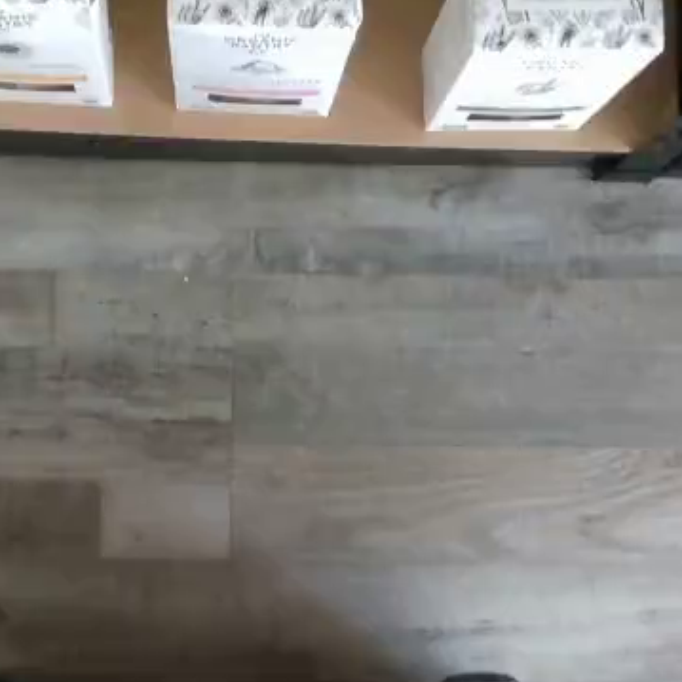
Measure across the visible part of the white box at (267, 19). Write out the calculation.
Physical size ≈ 12.0 cm
Edge pixels: (168, 16), (360, 22)
Apparent size = √((360 - 168)² + (22 - 16)²) = 192 px
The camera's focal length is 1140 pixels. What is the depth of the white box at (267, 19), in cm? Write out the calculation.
Depth = focal length × physical size / apparent size = 1140 × 12.0 / 192 = 71.2 cm
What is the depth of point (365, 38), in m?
0.904
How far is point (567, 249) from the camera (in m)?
0.969
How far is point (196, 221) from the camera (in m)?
0.961
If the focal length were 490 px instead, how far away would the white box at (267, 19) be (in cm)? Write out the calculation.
Depth = focal length × physical size / apparent size = 490 × 12.0 / 192 = 30.6 cm
